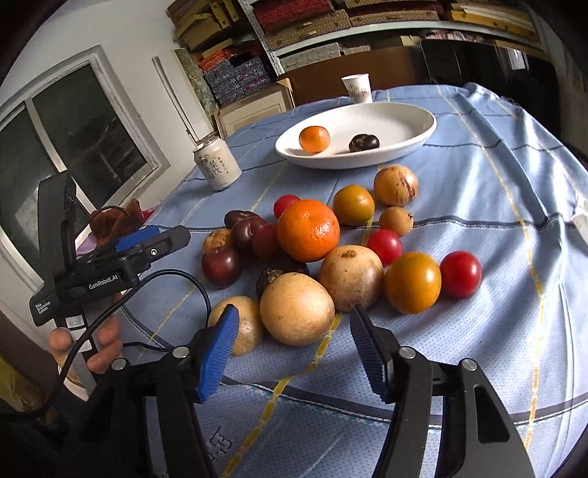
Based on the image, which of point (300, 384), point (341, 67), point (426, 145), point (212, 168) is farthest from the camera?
point (341, 67)

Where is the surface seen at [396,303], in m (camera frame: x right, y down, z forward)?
(0.059, 0.031, 0.122)

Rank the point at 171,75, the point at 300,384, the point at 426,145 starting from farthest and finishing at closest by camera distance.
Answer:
the point at 171,75, the point at 426,145, the point at 300,384

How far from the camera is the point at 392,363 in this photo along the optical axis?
0.223ft

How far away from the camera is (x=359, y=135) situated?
0.265 meters

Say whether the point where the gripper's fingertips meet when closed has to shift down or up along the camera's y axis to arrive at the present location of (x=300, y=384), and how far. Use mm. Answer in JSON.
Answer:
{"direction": "down", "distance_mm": 33}

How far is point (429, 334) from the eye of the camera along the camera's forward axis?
0.110 meters

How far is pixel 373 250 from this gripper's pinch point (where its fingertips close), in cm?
7.1

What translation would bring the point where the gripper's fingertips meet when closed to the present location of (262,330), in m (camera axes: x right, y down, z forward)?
(-0.023, 0.015, 0.012)

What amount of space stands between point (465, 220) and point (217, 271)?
0.738 ft

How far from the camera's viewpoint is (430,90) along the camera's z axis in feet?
1.405

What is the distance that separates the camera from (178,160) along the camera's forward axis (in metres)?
1.336

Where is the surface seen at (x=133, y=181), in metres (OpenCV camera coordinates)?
(-1.045, -0.452, 1.141)

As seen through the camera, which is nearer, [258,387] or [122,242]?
[258,387]

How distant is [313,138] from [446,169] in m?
0.186

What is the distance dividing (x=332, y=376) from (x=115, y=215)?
3.123 feet

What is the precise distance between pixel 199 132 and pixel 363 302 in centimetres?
176.3

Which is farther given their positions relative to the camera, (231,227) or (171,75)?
(171,75)

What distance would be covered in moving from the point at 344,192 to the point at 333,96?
1.329 metres

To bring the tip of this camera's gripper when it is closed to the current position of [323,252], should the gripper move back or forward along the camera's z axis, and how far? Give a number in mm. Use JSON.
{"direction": "forward", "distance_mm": 26}

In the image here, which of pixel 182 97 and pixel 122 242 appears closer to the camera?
pixel 122 242

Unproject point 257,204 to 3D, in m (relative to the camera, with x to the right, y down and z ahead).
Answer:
(-0.052, -0.063, 0.300)

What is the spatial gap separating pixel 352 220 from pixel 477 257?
11.2 centimetres

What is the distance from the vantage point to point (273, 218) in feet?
0.854

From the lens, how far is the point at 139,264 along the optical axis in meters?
0.129

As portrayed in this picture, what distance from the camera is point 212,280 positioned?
195mm

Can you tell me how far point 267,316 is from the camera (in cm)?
12.9
